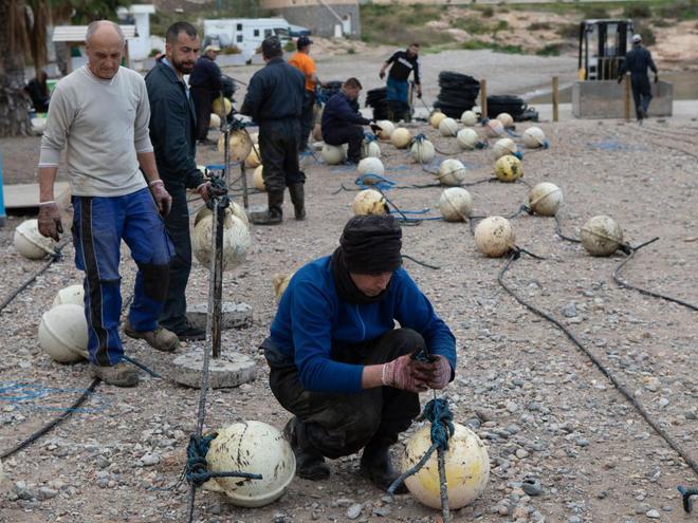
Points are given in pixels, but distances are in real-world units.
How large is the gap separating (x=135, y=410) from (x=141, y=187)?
1.27 meters

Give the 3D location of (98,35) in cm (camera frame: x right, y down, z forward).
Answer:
(-133, -120, 581)

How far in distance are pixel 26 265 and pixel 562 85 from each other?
1403 inches

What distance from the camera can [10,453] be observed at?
523cm

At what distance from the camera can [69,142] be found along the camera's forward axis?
20.1 ft

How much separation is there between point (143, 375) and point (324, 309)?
2.51 meters

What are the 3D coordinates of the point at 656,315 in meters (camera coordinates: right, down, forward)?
(2.12, 0.37, 7.67)

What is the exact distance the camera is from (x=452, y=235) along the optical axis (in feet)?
36.8

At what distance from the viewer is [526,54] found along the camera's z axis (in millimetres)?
59530

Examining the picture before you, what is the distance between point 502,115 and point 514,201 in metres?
9.33

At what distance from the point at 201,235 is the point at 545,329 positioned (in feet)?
8.06

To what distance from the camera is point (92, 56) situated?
591cm

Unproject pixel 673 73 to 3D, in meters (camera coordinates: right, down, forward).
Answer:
(14.65, -8.51, 50.32)

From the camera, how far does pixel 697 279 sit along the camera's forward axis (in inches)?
345

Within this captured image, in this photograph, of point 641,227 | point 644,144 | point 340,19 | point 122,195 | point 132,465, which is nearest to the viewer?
point 132,465

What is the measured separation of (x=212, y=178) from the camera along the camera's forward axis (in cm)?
635

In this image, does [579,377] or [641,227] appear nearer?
[579,377]

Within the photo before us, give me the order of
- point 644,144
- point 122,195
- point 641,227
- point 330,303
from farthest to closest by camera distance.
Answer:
point 644,144 → point 641,227 → point 122,195 → point 330,303

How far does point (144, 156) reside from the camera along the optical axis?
6398mm

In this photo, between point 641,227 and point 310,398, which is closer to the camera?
point 310,398

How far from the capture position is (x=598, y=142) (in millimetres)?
19906

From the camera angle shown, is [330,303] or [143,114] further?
[143,114]

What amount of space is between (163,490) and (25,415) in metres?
1.35
